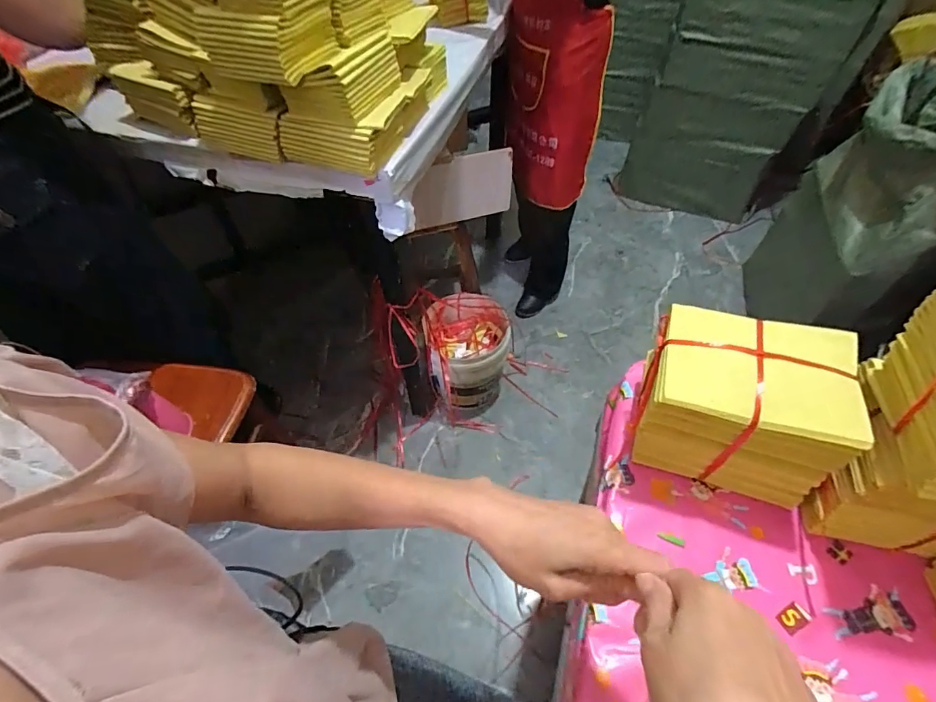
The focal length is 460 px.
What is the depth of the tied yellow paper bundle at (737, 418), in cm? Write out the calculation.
Edge pixels: (637, 403), (873, 440)
Physical size ≈ 24.3 cm
Apparent size = √((873 − 637)² + (440 − 403)²) = 239 px
Depth = focal length × physical size / apparent size = 460 × 24.3 / 239 = 46.8 cm
